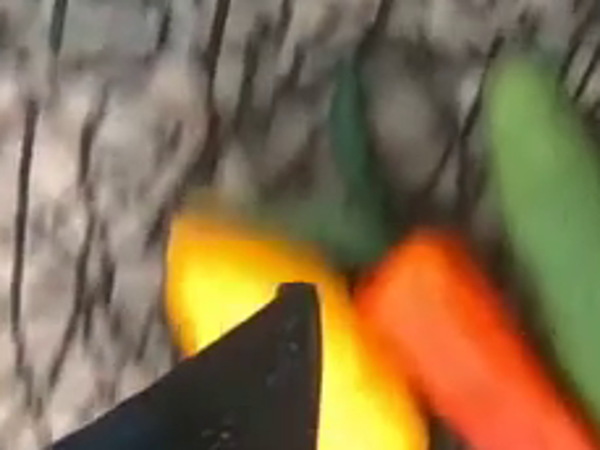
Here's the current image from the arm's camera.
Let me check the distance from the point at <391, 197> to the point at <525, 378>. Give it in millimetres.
Around 79 millimetres.
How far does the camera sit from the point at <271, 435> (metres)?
The depth is 0.080 metres.
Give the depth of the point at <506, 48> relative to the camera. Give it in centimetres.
It's 26.9 centimetres away.
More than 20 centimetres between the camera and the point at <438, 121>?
yes
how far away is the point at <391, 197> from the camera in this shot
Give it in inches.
The camera is 11.8 inches from the point at <391, 197>.
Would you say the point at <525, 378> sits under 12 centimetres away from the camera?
no
